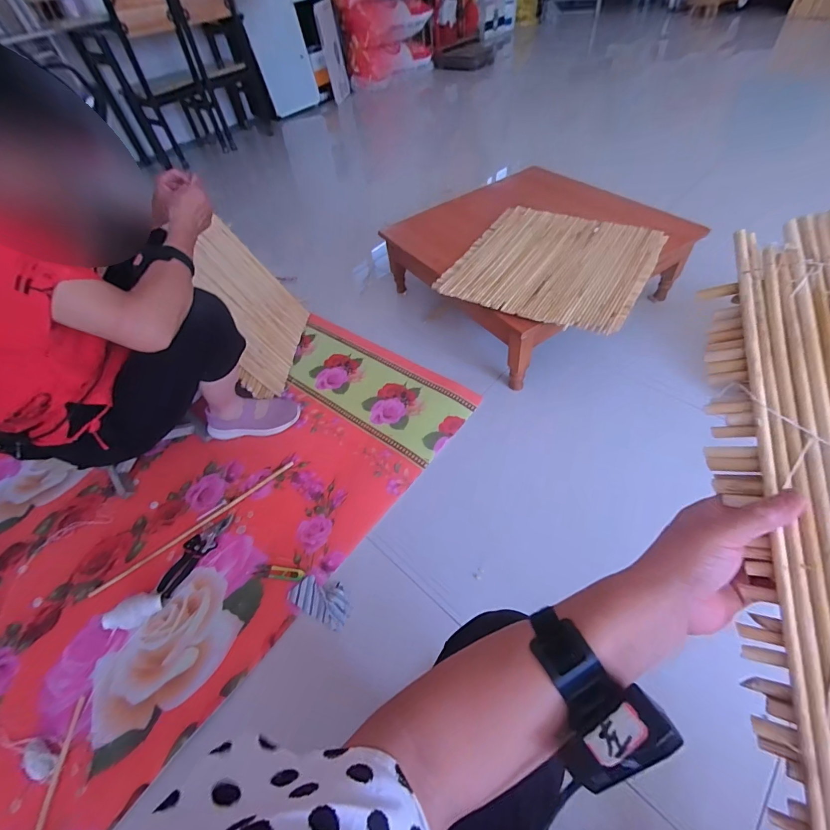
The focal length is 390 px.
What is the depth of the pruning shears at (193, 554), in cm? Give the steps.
Edge pixels: (229, 515), (157, 594)
Actual span parallel to the image plane ≈ 24.7 cm
Span in pixels = √((229 - 157)² + (594 - 515)²) = 107 px
Depth = focal length · actual span / span in pixels = 390 · 24.7 / 107 = 90.0 cm
